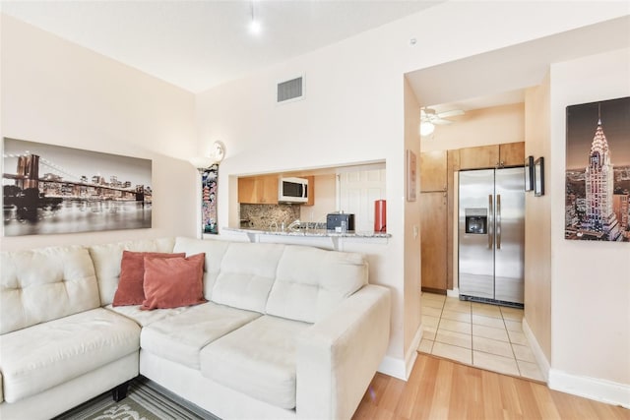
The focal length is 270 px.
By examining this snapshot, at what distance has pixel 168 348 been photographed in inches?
66.4

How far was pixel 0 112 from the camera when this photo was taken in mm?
2043

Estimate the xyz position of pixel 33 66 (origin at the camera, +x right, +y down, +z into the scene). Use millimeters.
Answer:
(-2286, -1169, 2199)

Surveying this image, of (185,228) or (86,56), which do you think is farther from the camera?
(185,228)

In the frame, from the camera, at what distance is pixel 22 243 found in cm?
216

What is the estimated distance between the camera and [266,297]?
2133 millimetres

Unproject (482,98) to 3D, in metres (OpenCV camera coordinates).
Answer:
(2.08, -1.38, 3.35)

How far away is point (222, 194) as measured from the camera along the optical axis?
321 centimetres

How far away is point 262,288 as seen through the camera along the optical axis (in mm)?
2174

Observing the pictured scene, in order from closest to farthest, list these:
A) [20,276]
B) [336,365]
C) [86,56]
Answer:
[336,365] < [20,276] < [86,56]

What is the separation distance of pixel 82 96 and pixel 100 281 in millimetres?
1683

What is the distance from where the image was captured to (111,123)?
2.67 m

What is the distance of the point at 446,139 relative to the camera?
4.04m

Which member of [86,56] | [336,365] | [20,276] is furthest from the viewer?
[86,56]

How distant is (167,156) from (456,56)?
3.03 metres

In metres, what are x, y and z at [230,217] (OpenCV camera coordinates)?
(-0.99, 0.09, 3.17)

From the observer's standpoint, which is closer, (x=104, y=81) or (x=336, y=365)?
(x=336, y=365)

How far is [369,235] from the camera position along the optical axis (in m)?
2.16

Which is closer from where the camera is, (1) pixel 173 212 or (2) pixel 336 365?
(2) pixel 336 365

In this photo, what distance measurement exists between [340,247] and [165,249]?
5.74ft

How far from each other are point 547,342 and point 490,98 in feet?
9.03

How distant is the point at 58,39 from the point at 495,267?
5212 millimetres

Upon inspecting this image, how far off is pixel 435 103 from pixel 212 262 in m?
2.64
